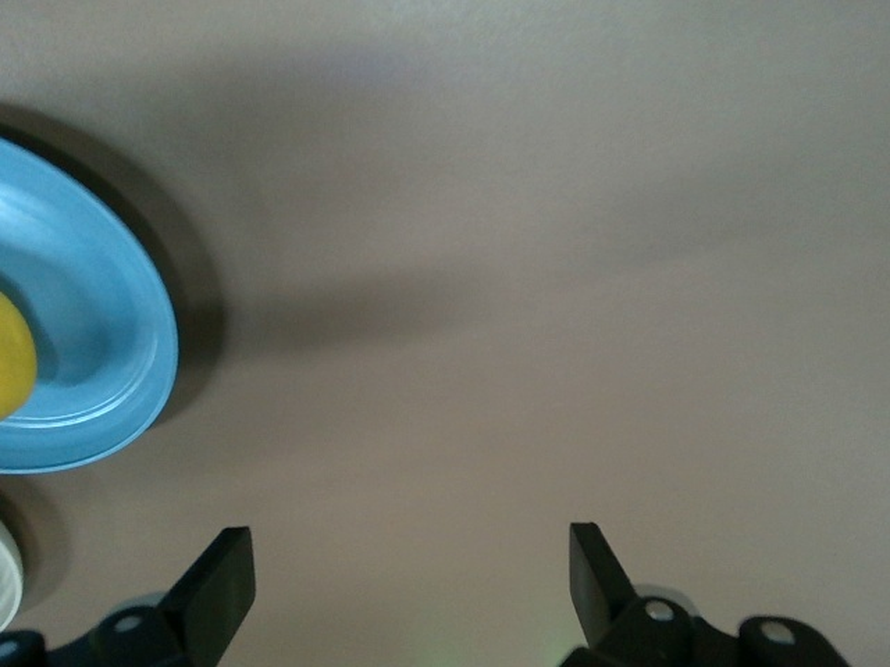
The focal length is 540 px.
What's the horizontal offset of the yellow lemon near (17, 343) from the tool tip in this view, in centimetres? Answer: 20.5 cm left
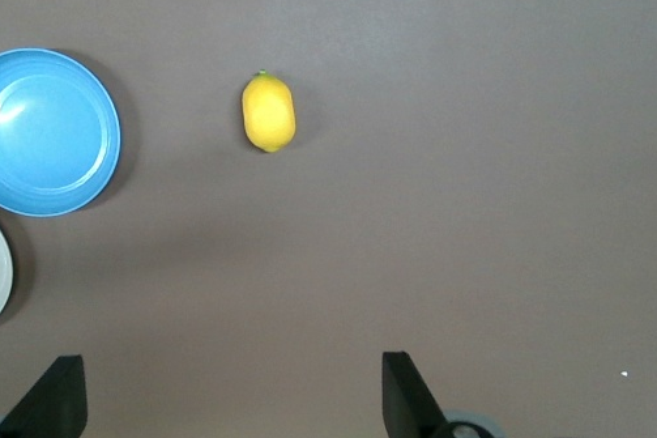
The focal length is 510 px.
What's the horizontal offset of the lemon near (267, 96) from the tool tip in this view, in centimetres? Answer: 1.3 cm right
